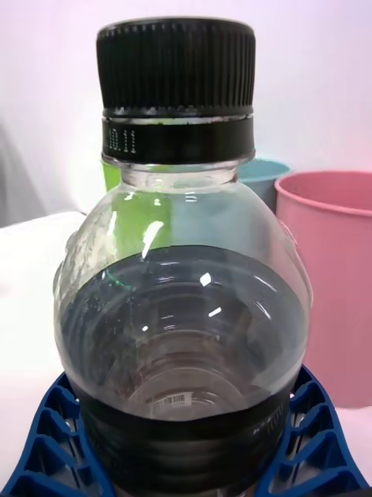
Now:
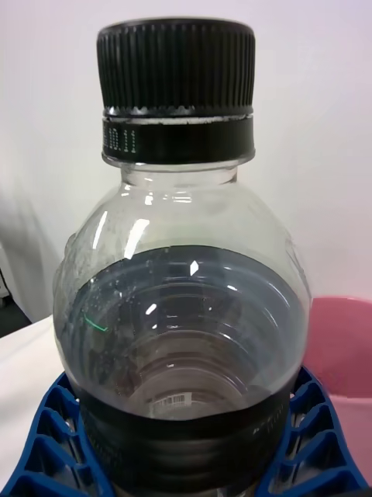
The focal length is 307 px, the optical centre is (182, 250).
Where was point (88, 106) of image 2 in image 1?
out of view
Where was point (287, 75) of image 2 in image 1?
out of view
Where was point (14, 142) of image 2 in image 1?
out of view
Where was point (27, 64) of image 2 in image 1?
out of view
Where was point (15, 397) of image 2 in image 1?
out of view
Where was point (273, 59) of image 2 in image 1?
out of view
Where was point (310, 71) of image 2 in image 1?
out of view
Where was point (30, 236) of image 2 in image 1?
out of view
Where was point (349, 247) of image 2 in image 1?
out of view
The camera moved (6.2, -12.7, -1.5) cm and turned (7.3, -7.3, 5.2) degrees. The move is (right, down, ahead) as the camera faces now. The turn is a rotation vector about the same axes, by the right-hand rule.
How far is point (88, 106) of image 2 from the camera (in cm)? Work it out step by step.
Same point in image 1: out of view, so can't triangulate
Depth by eye ≈ 66.3 cm
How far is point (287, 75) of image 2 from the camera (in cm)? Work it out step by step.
Same point in image 1: out of view, so can't triangulate
Depth by eye ≈ 33.3 cm
